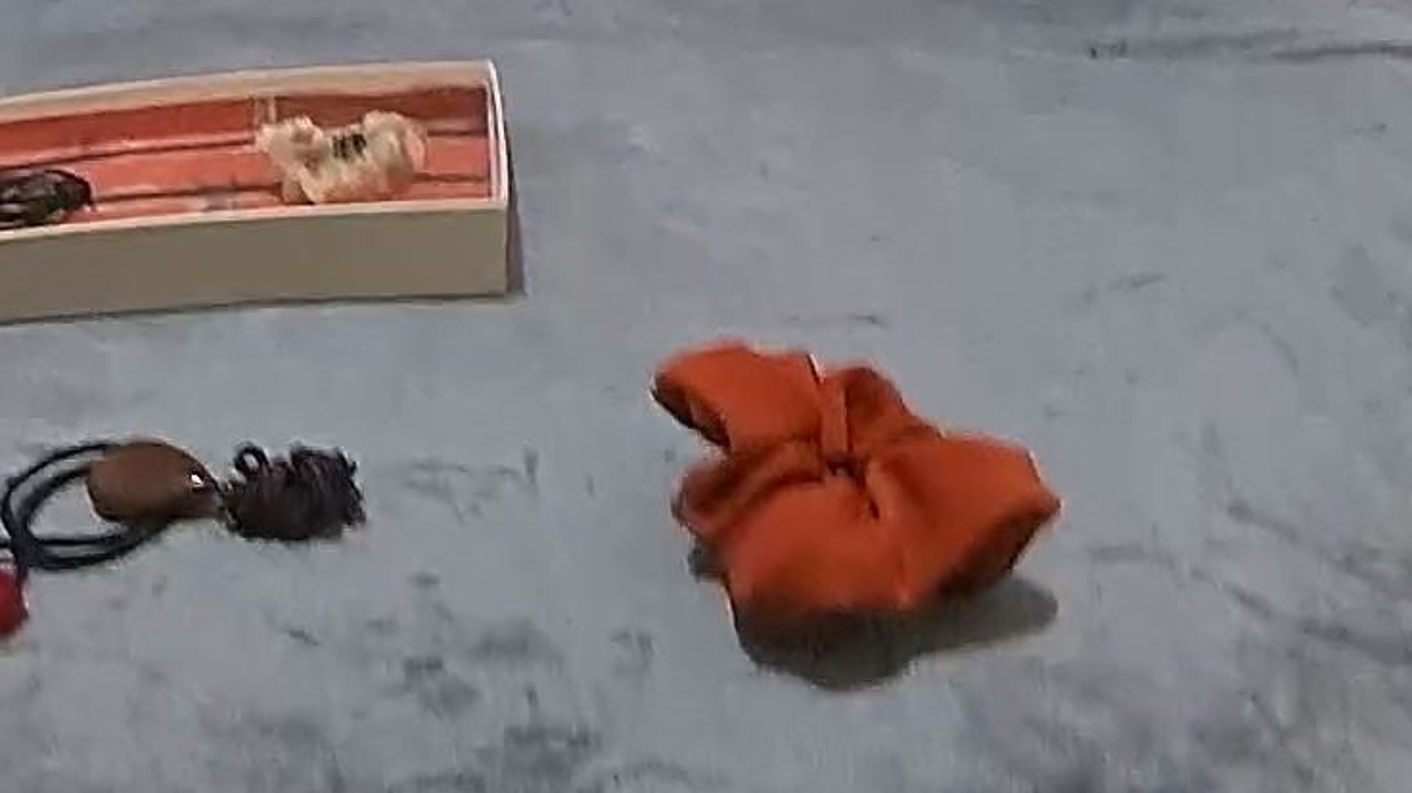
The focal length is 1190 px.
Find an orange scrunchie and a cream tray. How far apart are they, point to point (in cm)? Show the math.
Orange scrunchie: at (845, 498), depth ≈ 24.5 cm
Cream tray: at (81, 286), depth ≈ 37.1 cm
Offset in the image plane ≈ 25.3 cm
Depth offset = 37.1 − 24.5 = 12.6 cm
Distance = √(offset in the image plane² + depth offset²) = √(25.3² + 12.6²) = 28.3 cm
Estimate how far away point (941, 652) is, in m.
0.259
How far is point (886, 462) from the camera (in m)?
0.251
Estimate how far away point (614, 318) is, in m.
0.396
